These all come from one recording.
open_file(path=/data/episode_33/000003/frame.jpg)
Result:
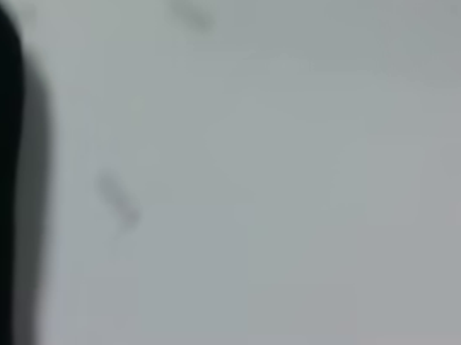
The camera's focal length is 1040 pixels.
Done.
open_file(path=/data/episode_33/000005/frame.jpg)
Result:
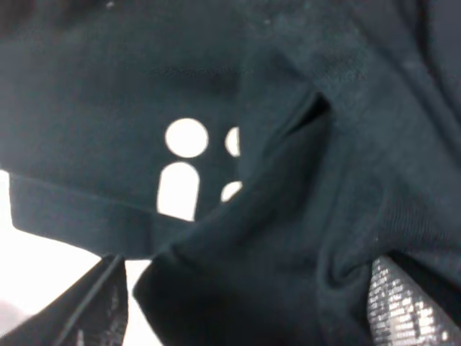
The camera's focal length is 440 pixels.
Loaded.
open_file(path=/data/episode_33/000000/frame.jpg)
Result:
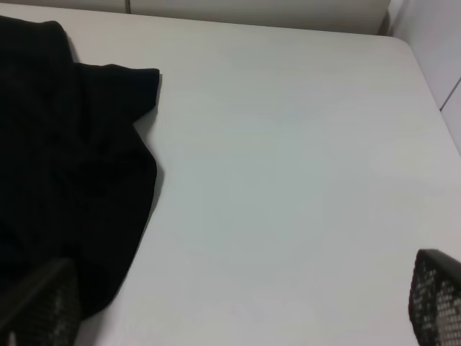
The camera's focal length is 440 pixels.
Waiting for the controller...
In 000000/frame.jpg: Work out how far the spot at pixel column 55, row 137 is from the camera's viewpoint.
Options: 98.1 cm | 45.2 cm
45.2 cm
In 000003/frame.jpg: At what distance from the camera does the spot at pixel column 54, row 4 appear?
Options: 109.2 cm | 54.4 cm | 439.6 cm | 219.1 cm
54.4 cm
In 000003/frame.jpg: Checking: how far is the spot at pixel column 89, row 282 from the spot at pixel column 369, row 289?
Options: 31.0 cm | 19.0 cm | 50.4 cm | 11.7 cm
11.7 cm
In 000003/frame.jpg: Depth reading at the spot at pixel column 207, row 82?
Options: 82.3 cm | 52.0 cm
52.0 cm
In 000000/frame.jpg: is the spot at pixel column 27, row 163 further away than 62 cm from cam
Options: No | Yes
No
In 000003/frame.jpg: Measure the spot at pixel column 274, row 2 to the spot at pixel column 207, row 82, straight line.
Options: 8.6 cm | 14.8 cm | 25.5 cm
8.6 cm
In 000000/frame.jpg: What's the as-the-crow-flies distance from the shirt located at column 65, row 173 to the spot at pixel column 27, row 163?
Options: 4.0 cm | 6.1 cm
4.0 cm
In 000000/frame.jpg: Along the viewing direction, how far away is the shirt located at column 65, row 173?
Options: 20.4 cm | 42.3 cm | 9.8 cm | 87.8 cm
42.3 cm
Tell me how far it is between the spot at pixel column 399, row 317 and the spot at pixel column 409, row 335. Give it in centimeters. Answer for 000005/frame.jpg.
0.5 cm
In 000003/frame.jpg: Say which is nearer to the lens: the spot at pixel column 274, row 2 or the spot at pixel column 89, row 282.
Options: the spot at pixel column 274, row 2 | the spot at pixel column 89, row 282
the spot at pixel column 89, row 282
